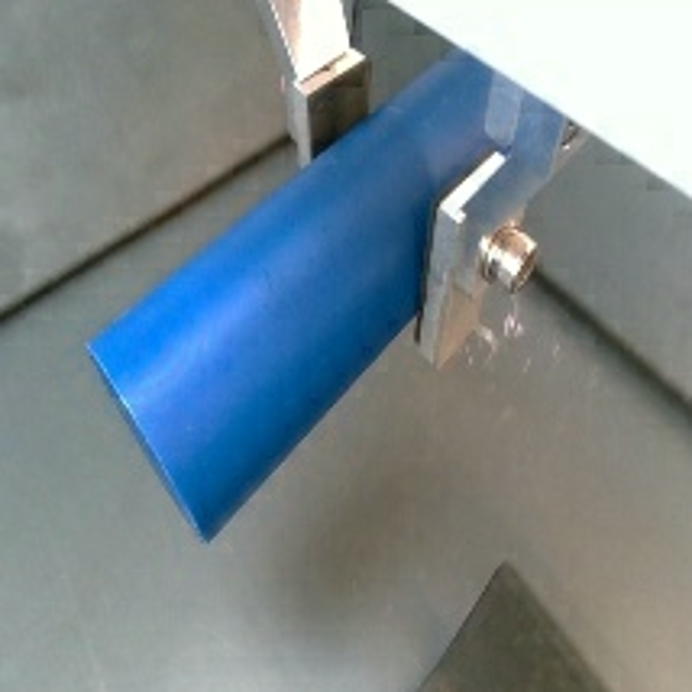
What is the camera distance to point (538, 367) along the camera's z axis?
251 millimetres

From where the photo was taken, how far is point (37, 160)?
0.284m

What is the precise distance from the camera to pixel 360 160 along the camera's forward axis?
13.0cm

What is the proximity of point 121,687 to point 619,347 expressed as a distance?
0.819ft

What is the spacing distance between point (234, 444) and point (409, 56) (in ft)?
0.919

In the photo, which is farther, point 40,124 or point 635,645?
point 40,124

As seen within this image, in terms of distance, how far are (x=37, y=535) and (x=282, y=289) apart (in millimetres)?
177

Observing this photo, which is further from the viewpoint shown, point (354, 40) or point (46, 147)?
point (354, 40)

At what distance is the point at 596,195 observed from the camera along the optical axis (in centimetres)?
25.6

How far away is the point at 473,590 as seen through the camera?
19.8cm

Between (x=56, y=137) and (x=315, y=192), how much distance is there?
0.231m

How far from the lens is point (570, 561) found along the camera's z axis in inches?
7.95

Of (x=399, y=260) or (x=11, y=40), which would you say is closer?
(x=399, y=260)

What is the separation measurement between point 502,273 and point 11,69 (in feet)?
0.937

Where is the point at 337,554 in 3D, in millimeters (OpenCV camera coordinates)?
(-3, 65, 209)

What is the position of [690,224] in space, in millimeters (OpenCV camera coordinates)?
(158, -42, 230)

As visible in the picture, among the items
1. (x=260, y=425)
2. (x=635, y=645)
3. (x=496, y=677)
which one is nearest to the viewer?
(x=260, y=425)

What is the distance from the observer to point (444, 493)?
0.722 ft

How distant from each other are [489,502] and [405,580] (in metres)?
0.046

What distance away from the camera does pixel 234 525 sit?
21.8 centimetres

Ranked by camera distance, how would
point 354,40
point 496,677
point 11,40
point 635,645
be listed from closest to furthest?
point 496,677 → point 635,645 → point 11,40 → point 354,40

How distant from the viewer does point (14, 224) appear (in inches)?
11.04

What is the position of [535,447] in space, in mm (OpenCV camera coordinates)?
(87, 35, 229)
